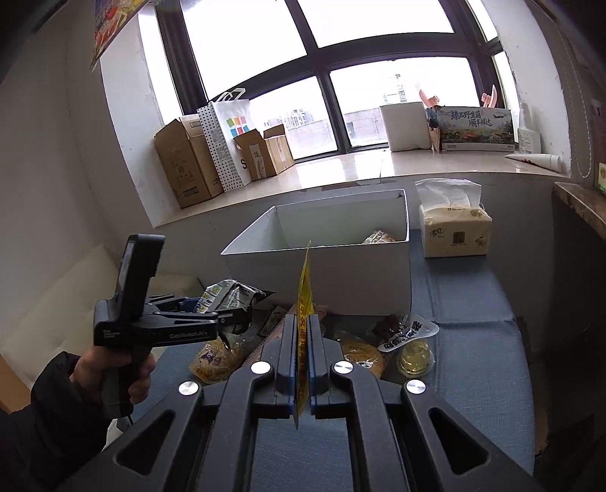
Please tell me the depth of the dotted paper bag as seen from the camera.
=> About 32.3 inches
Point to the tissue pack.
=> x=455, y=231
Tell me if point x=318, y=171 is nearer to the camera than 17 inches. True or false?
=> False
